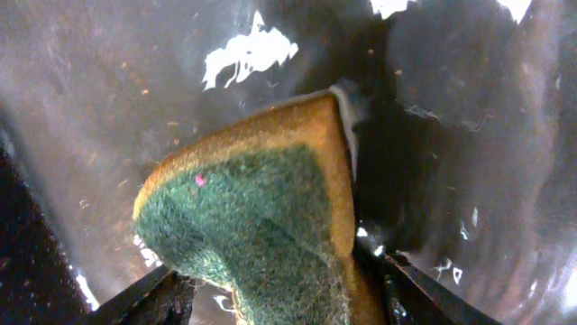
Lining up the fingers on the sponge located at column 245, row 218 means moving them 0.9 cm left and 3.1 cm up.
The camera sees the sponge located at column 245, row 218 at a depth of 6.7 cm.
